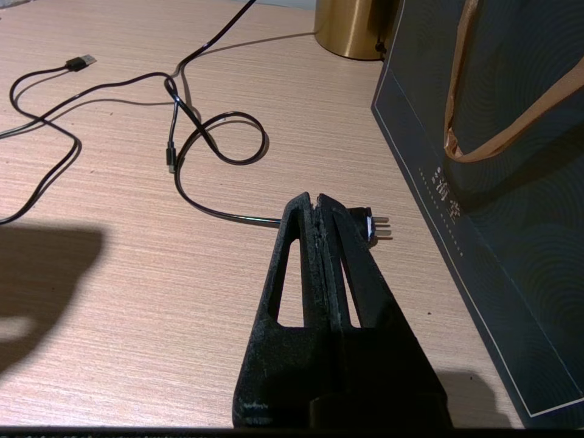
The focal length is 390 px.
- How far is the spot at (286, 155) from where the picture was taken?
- Somewhere near 37.2 centimeters.
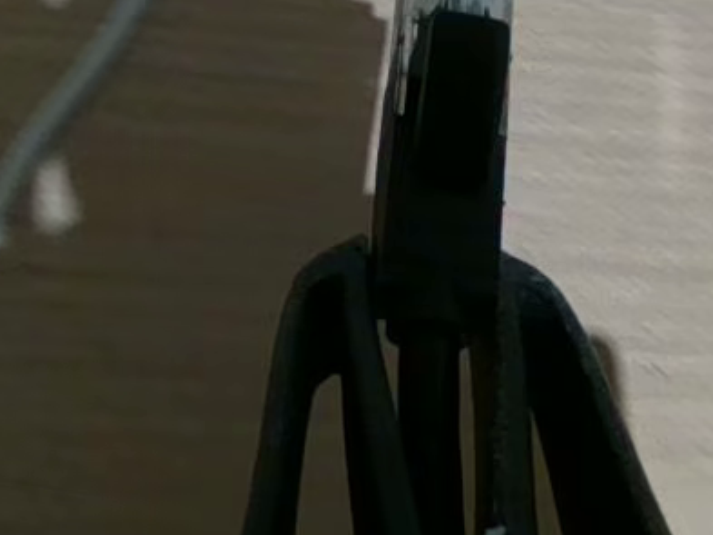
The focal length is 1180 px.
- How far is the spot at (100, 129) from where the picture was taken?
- Somewhere near 19.5 centimeters.
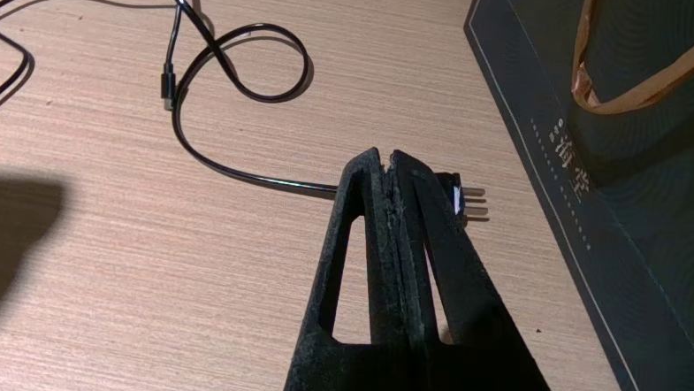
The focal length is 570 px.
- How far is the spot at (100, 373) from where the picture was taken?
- Somewhere near 25.3 centimeters.
